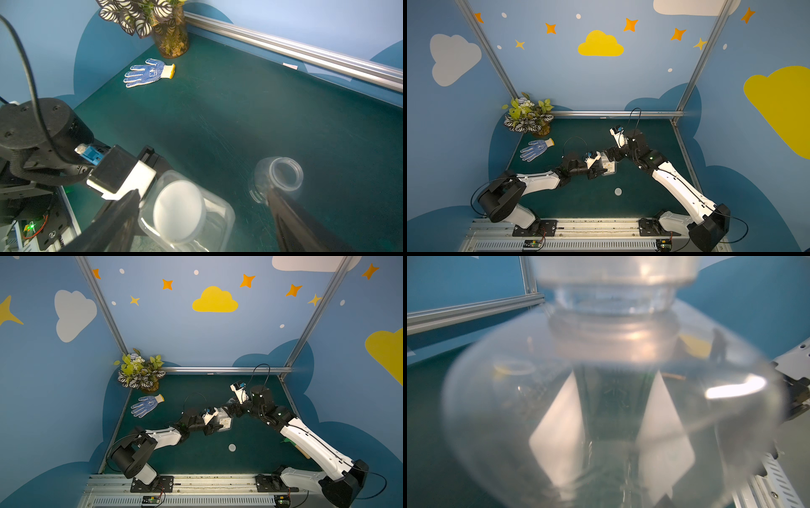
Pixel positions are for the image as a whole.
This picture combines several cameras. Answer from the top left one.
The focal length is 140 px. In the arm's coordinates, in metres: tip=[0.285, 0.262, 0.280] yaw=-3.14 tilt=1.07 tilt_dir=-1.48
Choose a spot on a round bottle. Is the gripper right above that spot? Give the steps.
Round bottle: pixel (281, 177)
Where the gripper would land: (205, 201)
Error right in the picture ≈ 0.092 m
Error up in the picture ≈ 0.037 m
Picture right, in the arm's axes = (cos(yaw), sin(yaw)) = (cos(-3.14), sin(-3.14)) = (-1.000, -0.002)
Picture up, in the arm's axes = (-sin(yaw), cos(yaw)) = (0.002, -1.000)
Move = error right × picture right + error up × picture up = 0.092 × (-1.000, -0.002) + 0.037 × (0.002, -1.000) = (-0.092, -0.037) m
New position = tip + move = (0.285, 0.262) + (-0.092, -0.037) = (0.193, 0.225) m
Distance to move = √((-0.092)² + (-0.037)²) = 0.099 m
Lined up (within 0.02 m)? 0.099 ≥ 0.02, so no
